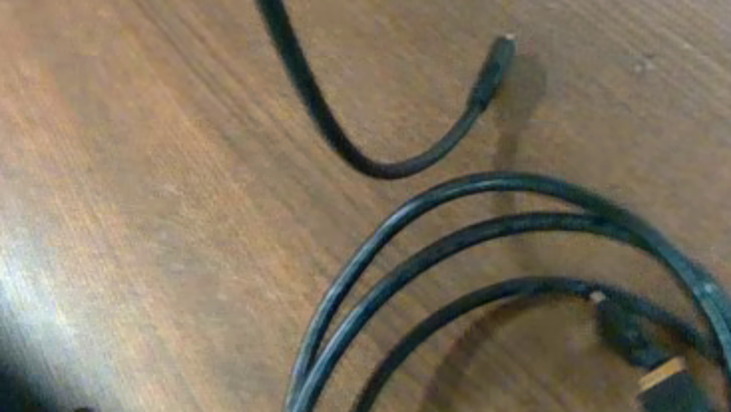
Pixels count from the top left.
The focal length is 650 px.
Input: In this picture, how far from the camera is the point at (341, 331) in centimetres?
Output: 22.3 centimetres
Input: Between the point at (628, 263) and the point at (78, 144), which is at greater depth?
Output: the point at (78, 144)
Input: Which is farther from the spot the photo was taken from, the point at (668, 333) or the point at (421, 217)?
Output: the point at (421, 217)
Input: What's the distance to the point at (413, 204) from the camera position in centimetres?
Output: 25.2 centimetres
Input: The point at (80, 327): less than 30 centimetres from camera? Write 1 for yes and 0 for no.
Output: 1
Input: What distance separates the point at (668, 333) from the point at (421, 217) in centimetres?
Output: 9.6 centimetres
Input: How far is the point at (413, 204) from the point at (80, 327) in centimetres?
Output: 13.2 centimetres
